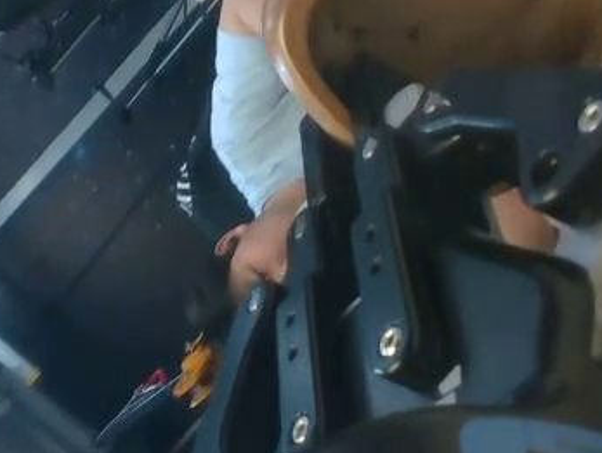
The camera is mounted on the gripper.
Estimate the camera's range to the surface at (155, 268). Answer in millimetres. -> 3859 millimetres.
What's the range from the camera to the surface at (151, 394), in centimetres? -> 325.4 centimetres.
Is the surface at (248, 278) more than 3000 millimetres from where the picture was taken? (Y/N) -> N.
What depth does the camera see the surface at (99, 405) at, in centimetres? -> 389.2 centimetres.
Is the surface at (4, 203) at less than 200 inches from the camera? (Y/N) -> Y.
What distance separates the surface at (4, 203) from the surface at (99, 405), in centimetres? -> 82.6 centimetres.
